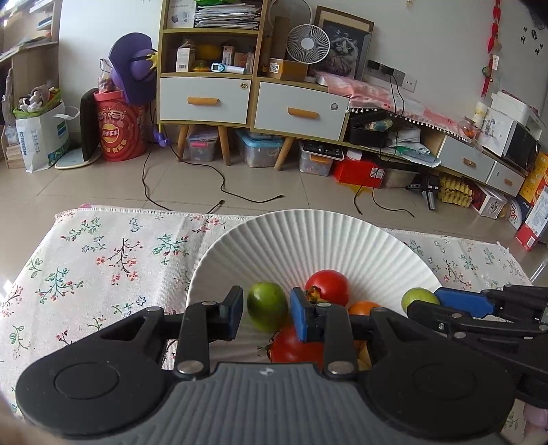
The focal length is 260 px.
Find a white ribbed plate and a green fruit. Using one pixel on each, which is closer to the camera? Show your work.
White ribbed plate: pixel (308, 240), depth ≈ 22.8 cm
Green fruit: pixel (267, 310), depth ≈ 15.5 cm
Compare the depths: 15.5 < 22.8
Answer: green fruit
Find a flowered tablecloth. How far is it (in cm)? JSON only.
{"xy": [103, 260], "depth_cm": 21.0}
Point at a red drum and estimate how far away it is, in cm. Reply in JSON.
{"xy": [118, 132], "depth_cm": 92.7}
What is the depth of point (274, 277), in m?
0.204
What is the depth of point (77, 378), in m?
0.044
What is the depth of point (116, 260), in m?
0.214
